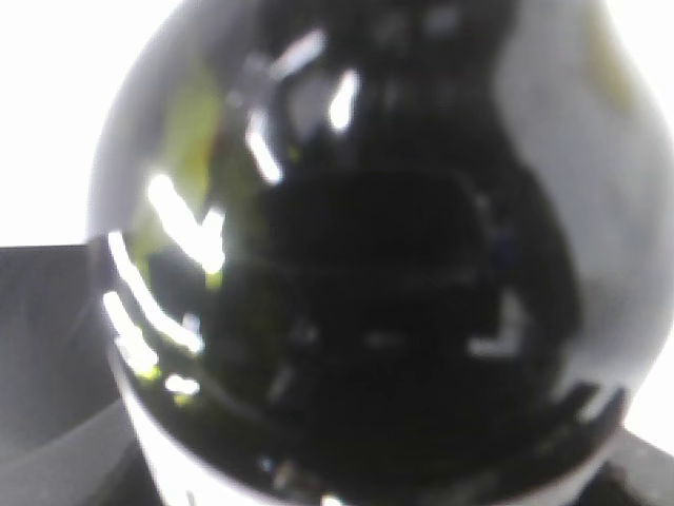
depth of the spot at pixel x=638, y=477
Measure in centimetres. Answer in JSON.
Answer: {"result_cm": 6.7}
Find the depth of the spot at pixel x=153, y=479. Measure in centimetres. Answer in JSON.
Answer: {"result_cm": 7.6}
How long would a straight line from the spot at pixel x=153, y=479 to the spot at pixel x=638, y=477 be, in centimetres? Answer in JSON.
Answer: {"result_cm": 6.6}
